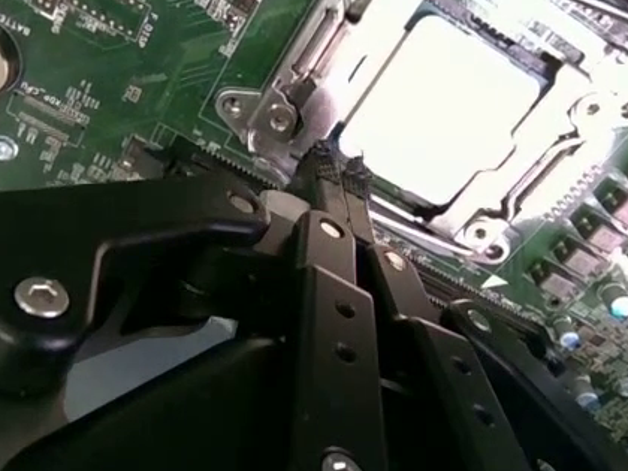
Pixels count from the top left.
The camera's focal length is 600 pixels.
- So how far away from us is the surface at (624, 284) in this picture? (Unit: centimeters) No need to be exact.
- Close to 20 cm.
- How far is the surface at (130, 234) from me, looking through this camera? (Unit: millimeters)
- About 88 mm from the camera.
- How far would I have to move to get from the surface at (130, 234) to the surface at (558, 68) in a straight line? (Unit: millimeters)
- That's roughly 119 mm.
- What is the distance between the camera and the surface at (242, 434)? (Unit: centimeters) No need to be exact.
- It's roughly 7 cm from the lens.
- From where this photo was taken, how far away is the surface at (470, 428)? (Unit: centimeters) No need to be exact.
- Roughly 8 cm from the viewpoint.
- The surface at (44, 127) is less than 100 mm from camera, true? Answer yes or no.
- no
